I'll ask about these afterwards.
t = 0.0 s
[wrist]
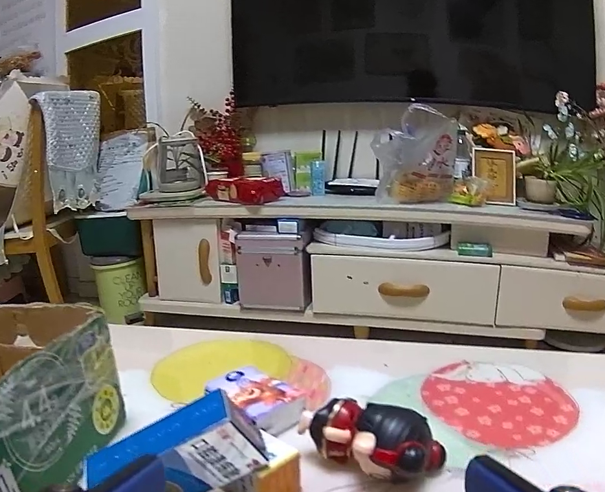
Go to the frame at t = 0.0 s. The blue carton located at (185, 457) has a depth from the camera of 24 cm.
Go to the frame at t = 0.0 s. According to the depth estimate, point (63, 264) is 195 cm from the camera.
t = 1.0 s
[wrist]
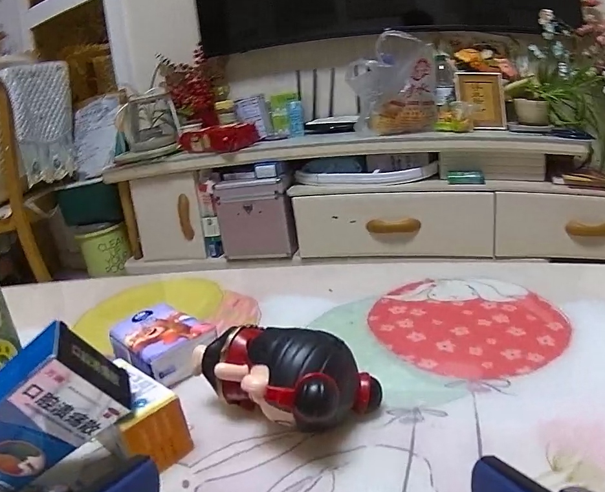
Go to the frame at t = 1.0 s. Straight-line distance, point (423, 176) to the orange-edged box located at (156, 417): 116 cm.
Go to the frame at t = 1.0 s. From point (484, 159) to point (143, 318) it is 111 cm.
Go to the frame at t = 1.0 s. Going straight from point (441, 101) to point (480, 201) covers 30 cm.
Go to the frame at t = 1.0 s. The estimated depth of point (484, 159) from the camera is 122 cm.
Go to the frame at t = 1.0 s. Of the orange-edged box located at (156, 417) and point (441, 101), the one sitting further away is point (441, 101).
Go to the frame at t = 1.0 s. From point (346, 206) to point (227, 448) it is 110 cm.
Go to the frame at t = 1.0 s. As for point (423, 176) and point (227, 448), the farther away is point (423, 176).
